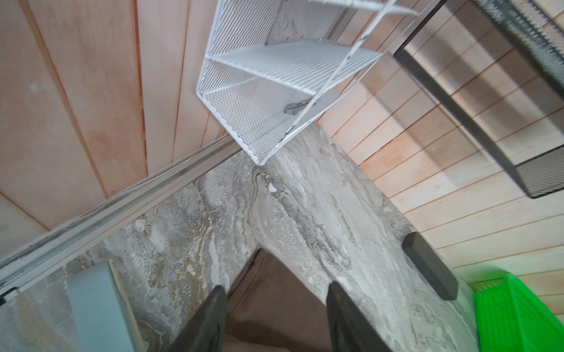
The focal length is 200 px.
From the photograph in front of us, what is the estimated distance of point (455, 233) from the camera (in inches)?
22.57

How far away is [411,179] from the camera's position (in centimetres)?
56.6

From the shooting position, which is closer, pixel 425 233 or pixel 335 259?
pixel 335 259

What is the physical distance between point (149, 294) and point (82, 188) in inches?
6.17

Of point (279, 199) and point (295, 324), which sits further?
point (279, 199)

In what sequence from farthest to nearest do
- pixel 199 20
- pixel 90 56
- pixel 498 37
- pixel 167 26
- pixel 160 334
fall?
pixel 498 37, pixel 160 334, pixel 199 20, pixel 167 26, pixel 90 56

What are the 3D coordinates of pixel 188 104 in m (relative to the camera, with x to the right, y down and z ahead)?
(-0.134, -0.110, 0.301)

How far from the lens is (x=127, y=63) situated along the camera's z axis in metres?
0.191

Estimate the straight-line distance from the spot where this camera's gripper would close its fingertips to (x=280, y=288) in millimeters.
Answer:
262

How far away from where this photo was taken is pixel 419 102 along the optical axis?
0.476m

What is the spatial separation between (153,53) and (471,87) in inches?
22.97

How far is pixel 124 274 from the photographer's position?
0.811ft

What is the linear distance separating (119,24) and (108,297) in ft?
0.773

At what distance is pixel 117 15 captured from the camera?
159 millimetres

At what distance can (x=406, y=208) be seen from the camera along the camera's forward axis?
61.3 cm

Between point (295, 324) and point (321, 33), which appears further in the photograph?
point (321, 33)

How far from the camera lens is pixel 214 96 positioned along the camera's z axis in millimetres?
261

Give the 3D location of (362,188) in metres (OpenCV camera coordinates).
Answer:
(0.249, 0.019, 0.566)

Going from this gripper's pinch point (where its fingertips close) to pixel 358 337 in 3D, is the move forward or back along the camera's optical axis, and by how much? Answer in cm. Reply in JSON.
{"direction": "back", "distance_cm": 3.2}

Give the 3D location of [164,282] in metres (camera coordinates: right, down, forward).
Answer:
(-0.148, 0.125, 0.262)

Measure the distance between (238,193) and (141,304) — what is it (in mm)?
200

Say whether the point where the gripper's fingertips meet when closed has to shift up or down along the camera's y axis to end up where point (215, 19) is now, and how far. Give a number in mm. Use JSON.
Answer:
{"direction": "up", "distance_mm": 192}

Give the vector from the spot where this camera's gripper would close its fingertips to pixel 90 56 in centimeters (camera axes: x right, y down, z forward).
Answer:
(-15.4, -14.9, 7.0)

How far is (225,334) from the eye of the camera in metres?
0.266

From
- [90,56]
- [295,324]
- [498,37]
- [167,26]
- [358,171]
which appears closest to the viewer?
[90,56]

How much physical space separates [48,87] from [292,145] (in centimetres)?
41.5

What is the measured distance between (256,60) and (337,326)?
0.758 ft
